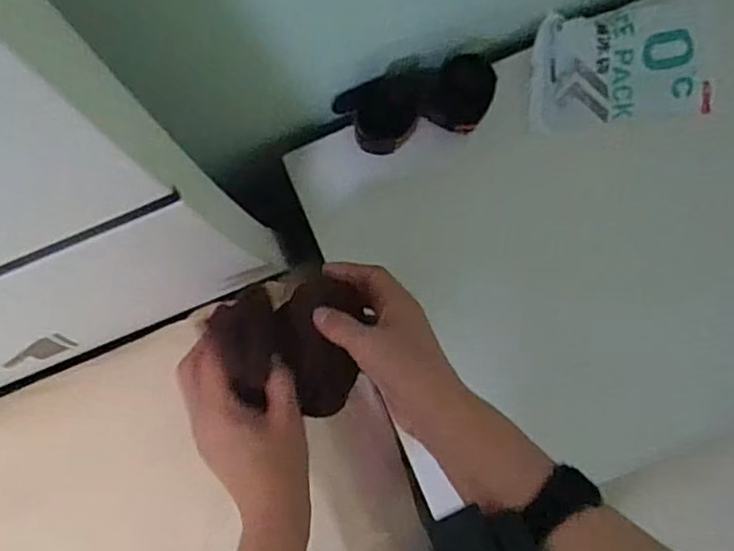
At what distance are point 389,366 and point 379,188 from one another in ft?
0.799

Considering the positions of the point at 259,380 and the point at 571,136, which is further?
the point at 571,136

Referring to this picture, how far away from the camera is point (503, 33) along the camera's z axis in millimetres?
546

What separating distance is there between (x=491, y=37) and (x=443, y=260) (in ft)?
0.663

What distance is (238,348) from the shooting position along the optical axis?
402 millimetres

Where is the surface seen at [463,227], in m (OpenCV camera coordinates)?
(0.094, -0.045, 0.616)

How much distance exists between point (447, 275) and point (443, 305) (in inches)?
1.24

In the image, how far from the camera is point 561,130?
57.6cm

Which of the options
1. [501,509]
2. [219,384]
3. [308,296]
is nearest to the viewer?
[501,509]

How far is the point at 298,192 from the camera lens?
56.5 cm

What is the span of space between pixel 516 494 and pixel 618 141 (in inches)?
14.59

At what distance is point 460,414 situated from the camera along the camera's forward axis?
351mm

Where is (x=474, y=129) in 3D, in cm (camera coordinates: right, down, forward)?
(9.5, -12.8, 56.9)

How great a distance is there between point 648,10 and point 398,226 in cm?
27.7

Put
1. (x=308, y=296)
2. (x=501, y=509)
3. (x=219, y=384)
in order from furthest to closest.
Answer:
(x=308, y=296), (x=219, y=384), (x=501, y=509)

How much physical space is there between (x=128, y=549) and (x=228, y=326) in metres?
0.335

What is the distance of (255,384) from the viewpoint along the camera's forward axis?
1.322 feet

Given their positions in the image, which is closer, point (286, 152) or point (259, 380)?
point (259, 380)

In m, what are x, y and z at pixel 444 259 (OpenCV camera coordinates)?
(0.077, -0.015, 0.624)

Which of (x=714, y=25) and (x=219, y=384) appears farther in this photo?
(x=714, y=25)

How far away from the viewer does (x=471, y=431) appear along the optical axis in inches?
13.62

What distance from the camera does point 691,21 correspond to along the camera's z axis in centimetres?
55.1

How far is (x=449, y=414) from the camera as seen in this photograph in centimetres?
35.3
